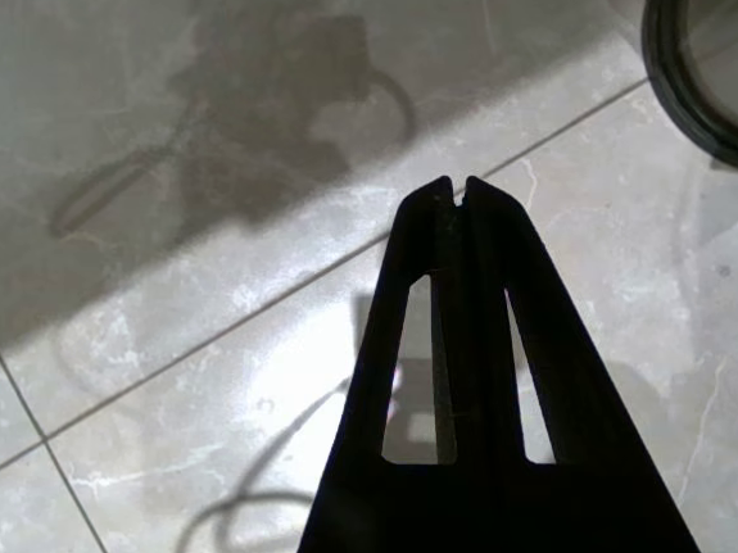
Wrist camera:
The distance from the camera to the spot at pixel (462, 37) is 71.5 centimeters.
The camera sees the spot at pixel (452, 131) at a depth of 70.7 centimeters.
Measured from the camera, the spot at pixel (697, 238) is 69.1 centimeters away.
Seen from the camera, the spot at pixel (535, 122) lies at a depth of 70.6 centimeters.
